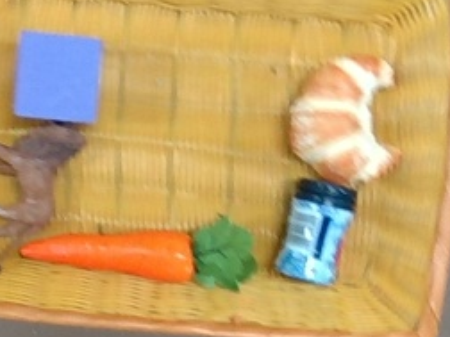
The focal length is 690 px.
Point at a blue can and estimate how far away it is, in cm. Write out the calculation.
Pixel: (320, 218)
Edges: (303, 280), (330, 182)
Size in pixels = √((330 − 303)² + (280 − 182)²) = 102 px
Actual size ≈ 7.9 cm
Depth = focal length × actual size / size in pixels = 690 × 7.9 / 102 = 53.4 cm
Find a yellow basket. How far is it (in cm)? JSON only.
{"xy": [213, 27], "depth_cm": 55.0}
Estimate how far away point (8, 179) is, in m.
0.57
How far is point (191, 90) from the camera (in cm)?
55.9
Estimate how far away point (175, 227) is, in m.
0.58
